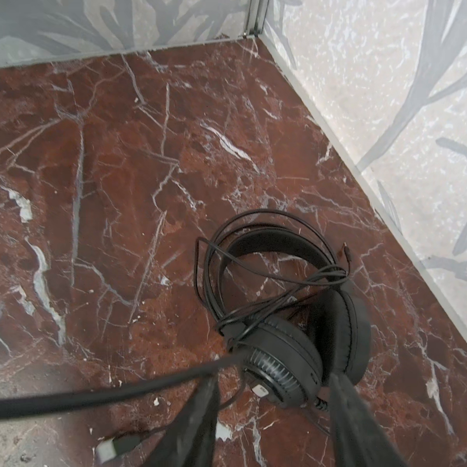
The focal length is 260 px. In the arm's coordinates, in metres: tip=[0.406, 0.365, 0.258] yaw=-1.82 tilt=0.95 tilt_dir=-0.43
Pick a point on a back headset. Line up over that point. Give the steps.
Back headset: at (295, 336)
Spot straight below the gripper: (216, 379)
Gap right in the image ≈ 0.062 m
Gap up in the image ≈ 0.034 m
Image right, in the arm's axes = (cos(yaw), sin(yaw)) = (cos(-1.82), sin(-1.82)) = (-0.247, -0.969)
Image up, in the arm's axes = (-sin(yaw), cos(yaw)) = (0.969, -0.247)
Move = gap right · image right + gap up · image up = 0.062 · (-0.247, -0.969) + 0.034 · (0.969, -0.247) = (0.018, -0.068) m
New position = tip + move = (0.406, 0.365) + (0.018, -0.068) = (0.424, 0.297) m
Distance to move = √(0.018² + (-0.068)²) = 0.070 m
Lined up before the move (within 0.02 m)? 0.070 ≥ 0.02, so no
